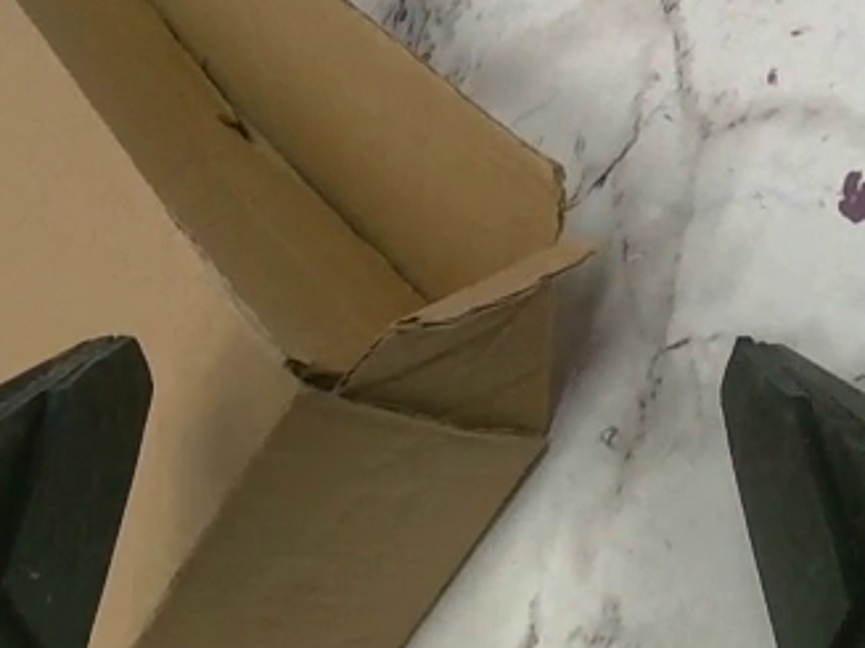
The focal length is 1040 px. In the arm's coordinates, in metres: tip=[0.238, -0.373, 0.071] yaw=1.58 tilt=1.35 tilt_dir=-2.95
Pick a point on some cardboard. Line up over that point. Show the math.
Cardboard: pixel (133, 128)
Going straight down, the gripper lands at: (626, 431)
Error right in the picture ~ -0.071 m
Error up in the picture ~ 0.059 m
Picture right, in the arm's axes = (cos(yaw), sin(yaw)) = (cos(1.58), sin(1.58)) = (-0.009, 1.000)
Picture up, in the arm's axes = (-sin(yaw), cos(yaw)) = (-1.000, -0.009)
Move = error right * picture right + error up * picture up = -0.071 * (-0.009, 1.000) + 0.059 * (-1.000, -0.009) = (-0.058, -0.072) m
Target = tip + move = (0.238, -0.373) + (-0.058, -0.072) = (0.180, -0.445) m
Length of the move = sqrt((-0.058)**2 + (-0.072)**2) = 0.092 m
Already lined up (within 0.02 m)? 0.092 >= 0.02, so no
